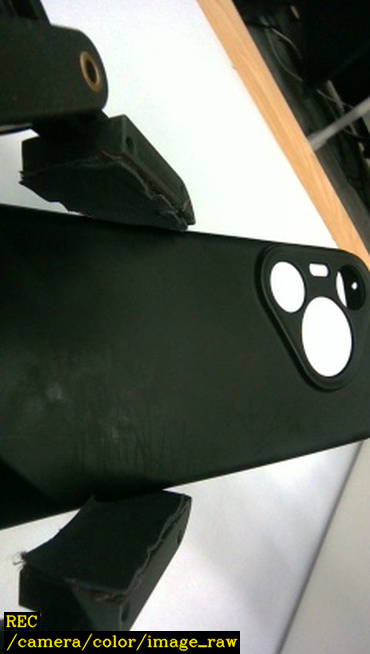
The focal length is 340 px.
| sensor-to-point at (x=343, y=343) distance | 0.11 m. |
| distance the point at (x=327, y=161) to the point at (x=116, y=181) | 1.87 m. |
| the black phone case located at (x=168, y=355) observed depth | 0.08 m. |
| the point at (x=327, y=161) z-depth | 1.62 m. |
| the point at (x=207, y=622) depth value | 0.21 m. |
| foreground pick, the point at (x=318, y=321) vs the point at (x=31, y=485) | The point at (x=31, y=485). |
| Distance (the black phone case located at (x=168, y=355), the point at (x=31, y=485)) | 0.04 m. |
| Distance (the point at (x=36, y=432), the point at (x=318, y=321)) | 0.08 m. |
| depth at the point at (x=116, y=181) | 0.07 m. |
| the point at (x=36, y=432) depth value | 0.07 m. |
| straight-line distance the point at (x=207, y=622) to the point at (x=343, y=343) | 0.21 m. |
